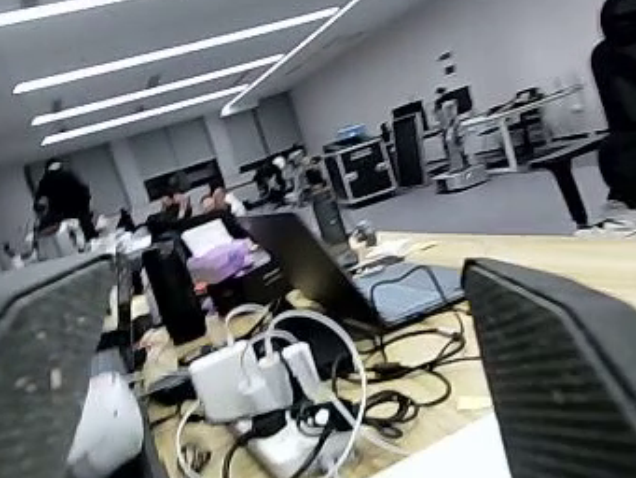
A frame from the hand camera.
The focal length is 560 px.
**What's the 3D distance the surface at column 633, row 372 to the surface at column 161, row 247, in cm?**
115.4

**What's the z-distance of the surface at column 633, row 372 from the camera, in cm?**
6.1

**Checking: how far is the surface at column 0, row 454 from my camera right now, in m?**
0.063

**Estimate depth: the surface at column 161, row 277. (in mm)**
1153

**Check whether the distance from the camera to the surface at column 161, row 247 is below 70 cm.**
No

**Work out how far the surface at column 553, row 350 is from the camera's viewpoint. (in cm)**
7.2

